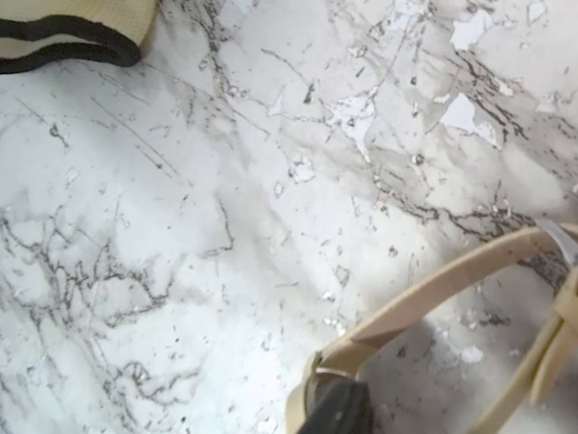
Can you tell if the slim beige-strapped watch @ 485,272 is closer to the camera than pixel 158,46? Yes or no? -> Yes.
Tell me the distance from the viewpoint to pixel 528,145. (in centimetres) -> 12.1 centimetres, roughly.
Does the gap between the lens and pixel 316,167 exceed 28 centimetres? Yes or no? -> No.
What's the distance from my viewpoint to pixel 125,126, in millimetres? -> About 194 millimetres from the camera.
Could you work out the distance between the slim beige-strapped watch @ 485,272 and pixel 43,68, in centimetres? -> The distance is about 17.4 centimetres.
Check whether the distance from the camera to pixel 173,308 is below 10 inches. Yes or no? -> Yes.
